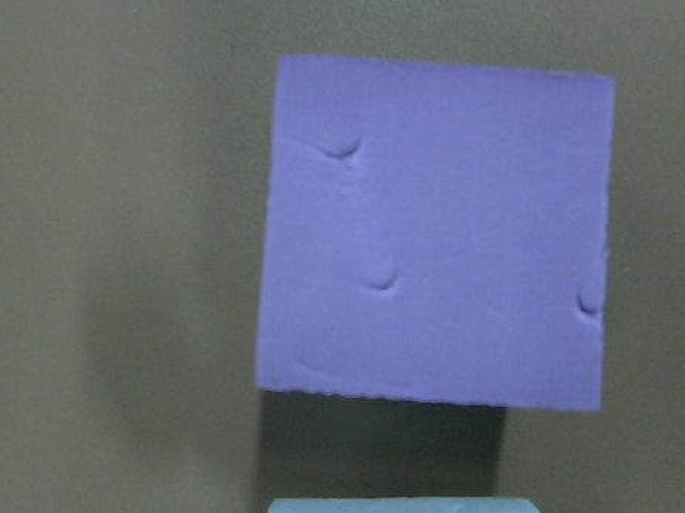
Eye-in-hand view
Question: At what distance from the camera does the point at (9, 406) appear? (in cm)
Answer: 18.4 centimeters

Question: What's the length of the vector from the point at (120, 437) to the point at (16, 339)? (in cm)
Answer: 3.8 centimeters

Question: Using depth, how far is the point at (31, 118) from the point at (184, 501)? (in cm)
Answer: 11.1 centimeters

Question: Along the viewing direction, how far away is the point at (184, 501)? (in cm)
Answer: 18.4 centimeters

Question: Who's closer to the camera, the point at (16, 339) or the point at (566, 214)?
Answer: the point at (566, 214)

Question: distance from the point at (9, 406) to the point at (125, 298)? (in cm)
Answer: 4.2 centimeters

Question: Please tell me the depth of the point at (125, 298) as seen from the camera. (in cm)
Answer: 18.3 centimeters

Question: Tell me the distance from the camera to the point at (31, 118). (in cm)
Answer: 18.2 centimeters

